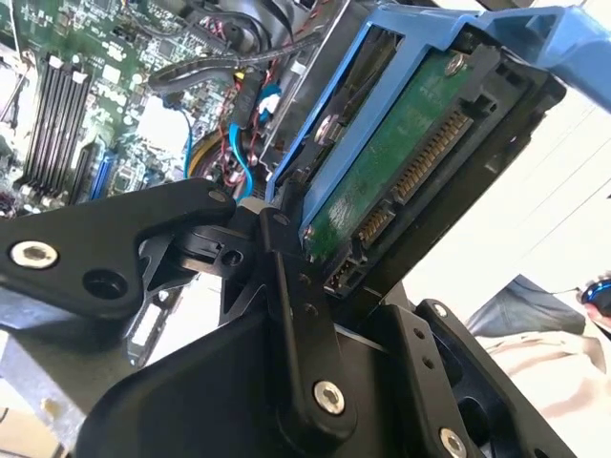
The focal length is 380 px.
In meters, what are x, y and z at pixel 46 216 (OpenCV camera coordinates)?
(-0.050, -0.002, 0.073)

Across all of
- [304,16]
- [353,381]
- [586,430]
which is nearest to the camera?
[353,381]

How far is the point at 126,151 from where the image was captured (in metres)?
0.380

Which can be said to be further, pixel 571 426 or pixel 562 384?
pixel 562 384

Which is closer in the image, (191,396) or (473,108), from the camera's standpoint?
(191,396)

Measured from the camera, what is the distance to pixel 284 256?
0.316ft

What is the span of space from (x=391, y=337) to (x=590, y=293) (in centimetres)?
68.4

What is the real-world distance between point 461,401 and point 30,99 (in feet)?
1.411

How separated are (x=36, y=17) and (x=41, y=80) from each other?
5.2cm

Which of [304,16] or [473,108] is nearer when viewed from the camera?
[473,108]

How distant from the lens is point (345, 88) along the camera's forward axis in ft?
0.508

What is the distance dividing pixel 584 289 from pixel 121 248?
74.2 centimetres

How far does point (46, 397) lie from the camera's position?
0.061 meters

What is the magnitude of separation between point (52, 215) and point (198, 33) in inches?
11.81

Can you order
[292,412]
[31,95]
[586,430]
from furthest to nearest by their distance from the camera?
[586,430] > [31,95] > [292,412]

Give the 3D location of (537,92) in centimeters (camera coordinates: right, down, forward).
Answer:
(4.7, -2.7, 7.5)

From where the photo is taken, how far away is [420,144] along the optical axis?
91 mm

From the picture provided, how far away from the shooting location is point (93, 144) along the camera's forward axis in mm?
377

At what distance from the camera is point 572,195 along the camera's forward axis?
0.407 m

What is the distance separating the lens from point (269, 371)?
0.073m

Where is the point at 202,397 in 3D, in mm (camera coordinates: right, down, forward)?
(-17, 28, 62)

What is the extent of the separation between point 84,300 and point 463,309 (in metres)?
0.514

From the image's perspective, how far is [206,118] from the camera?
1.185 ft
